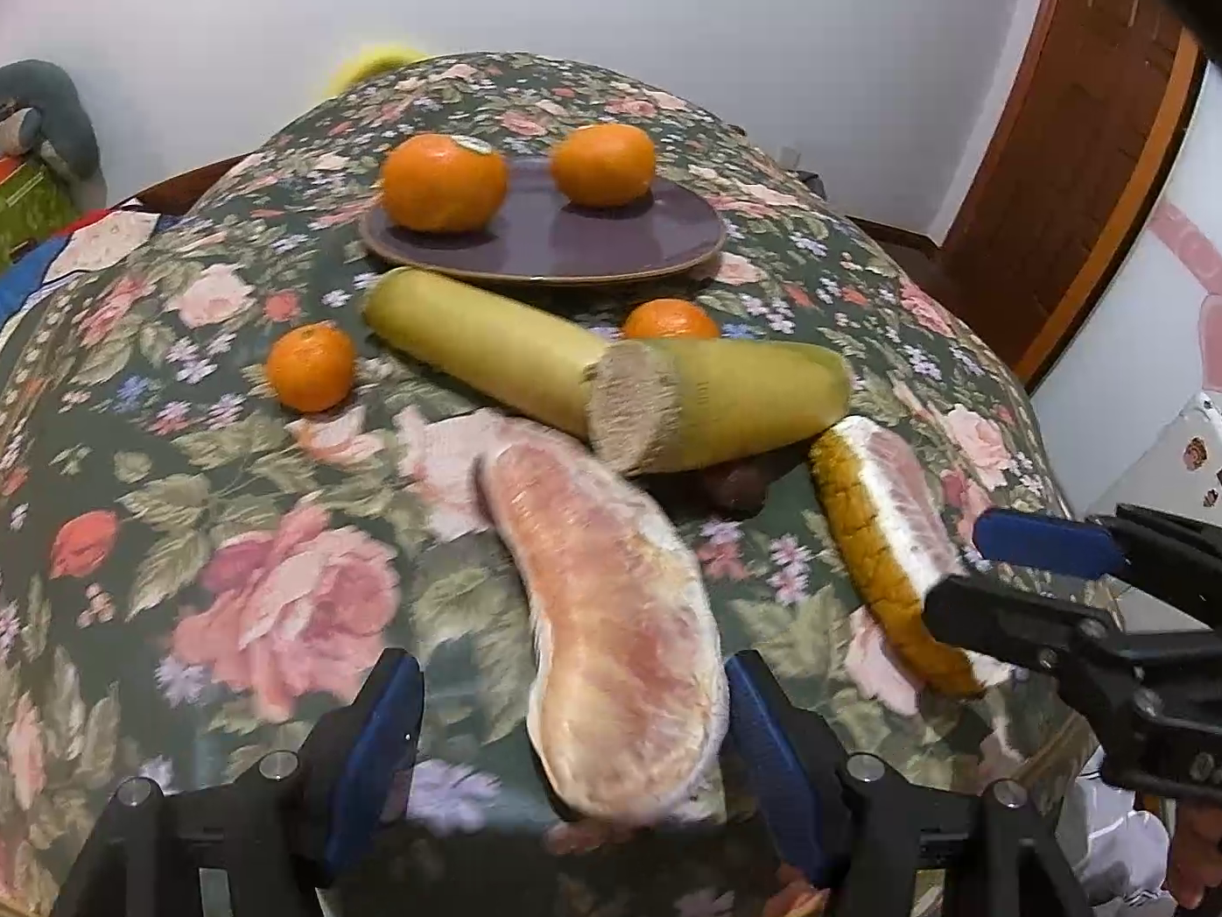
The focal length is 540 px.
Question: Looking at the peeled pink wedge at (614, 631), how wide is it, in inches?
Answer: 1.5 in.

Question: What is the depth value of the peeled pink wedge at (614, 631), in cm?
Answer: 10.7 cm.

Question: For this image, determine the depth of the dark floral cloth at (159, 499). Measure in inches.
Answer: 5.3 in.

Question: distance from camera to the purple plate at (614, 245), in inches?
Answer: 10.1 in.

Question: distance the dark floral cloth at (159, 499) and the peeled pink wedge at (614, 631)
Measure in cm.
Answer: 14.4 cm.

